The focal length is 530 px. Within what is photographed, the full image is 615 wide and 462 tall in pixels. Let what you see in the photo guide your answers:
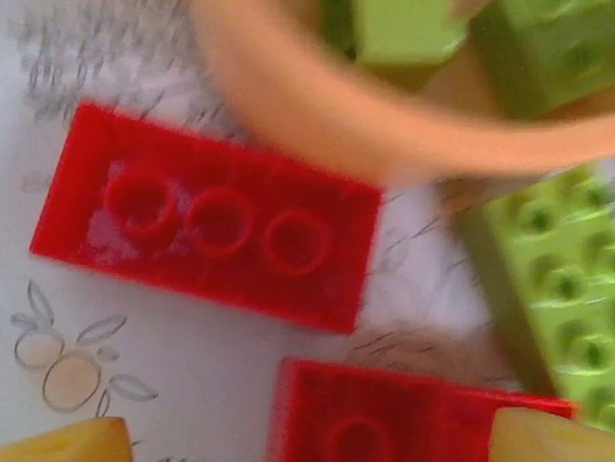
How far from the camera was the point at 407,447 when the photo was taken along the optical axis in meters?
0.11

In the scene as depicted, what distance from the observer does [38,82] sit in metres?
0.12

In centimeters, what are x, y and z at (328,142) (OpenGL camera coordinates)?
(0.3, 1.4, -8.7)

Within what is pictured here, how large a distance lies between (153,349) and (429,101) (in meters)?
0.09

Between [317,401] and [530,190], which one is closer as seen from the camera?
[317,401]

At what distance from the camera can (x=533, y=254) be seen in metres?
0.12

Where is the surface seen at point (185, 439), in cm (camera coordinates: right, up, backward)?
(-2.7, -4.7, -11.7)

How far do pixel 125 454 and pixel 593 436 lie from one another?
76 millimetres

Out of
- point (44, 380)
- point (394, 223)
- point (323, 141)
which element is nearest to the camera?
point (323, 141)

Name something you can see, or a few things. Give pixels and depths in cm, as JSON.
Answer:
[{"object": "orange tub", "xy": [405, 142], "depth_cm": 6.8}, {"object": "lime lego", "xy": [576, 300], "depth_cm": 12.0}]

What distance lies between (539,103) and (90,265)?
4.26 inches

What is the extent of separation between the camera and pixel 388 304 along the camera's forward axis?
0.13 m

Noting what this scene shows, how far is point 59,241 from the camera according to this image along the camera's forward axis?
0.318ft

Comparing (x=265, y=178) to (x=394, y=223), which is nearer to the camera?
(x=265, y=178)

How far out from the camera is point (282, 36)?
66 mm

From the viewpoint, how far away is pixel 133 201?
0.10 meters

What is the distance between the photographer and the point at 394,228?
5.35 inches

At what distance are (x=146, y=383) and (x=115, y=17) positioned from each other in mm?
88
